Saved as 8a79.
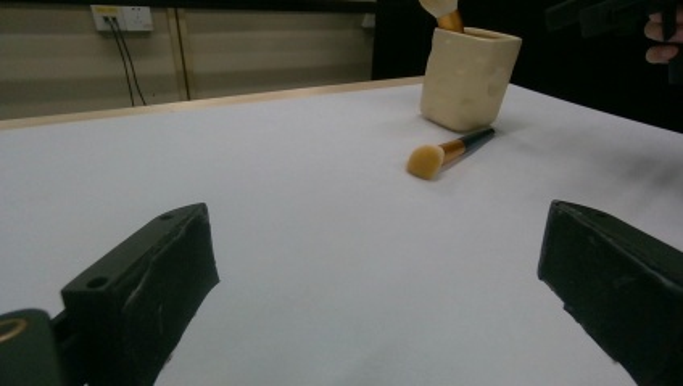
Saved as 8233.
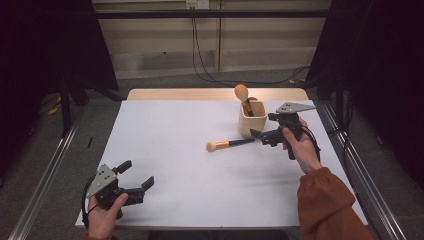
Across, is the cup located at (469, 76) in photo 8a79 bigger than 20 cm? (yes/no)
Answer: no
